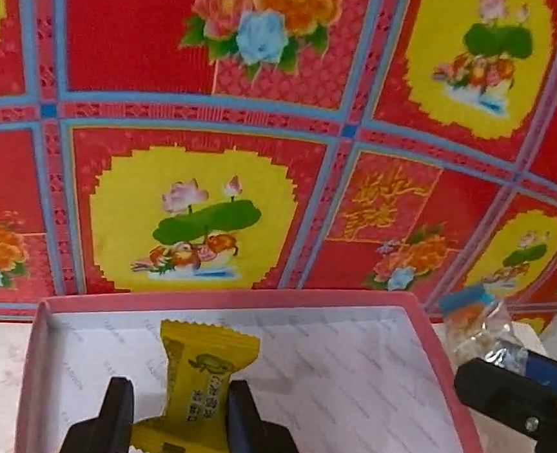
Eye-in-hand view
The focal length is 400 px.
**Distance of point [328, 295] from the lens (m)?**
0.287 m

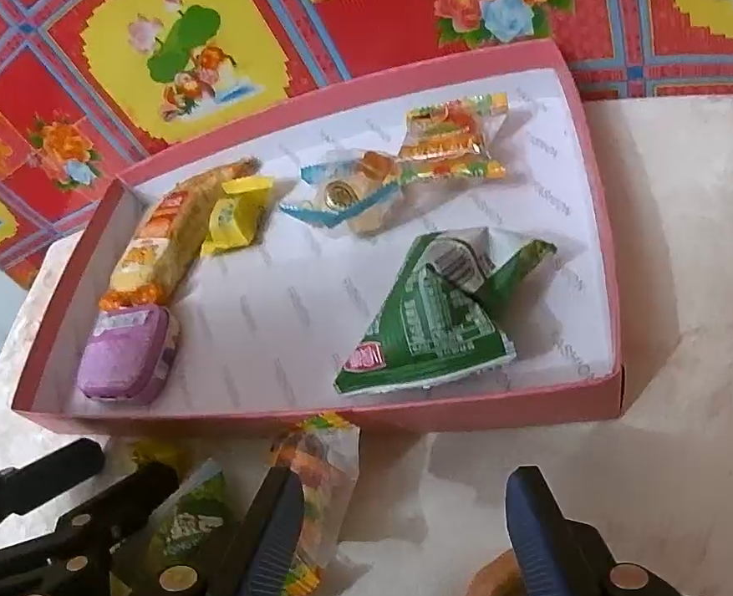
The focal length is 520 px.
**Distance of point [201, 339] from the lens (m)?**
0.227 m

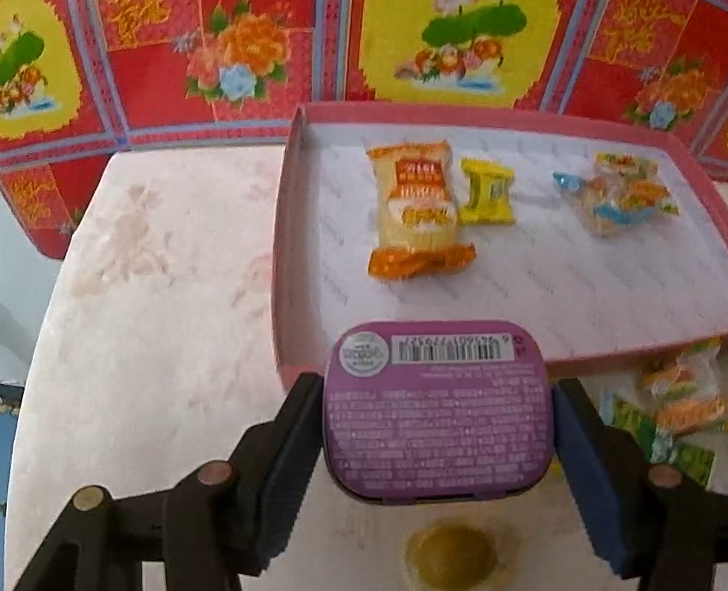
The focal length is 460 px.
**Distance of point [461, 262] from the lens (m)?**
0.217 m

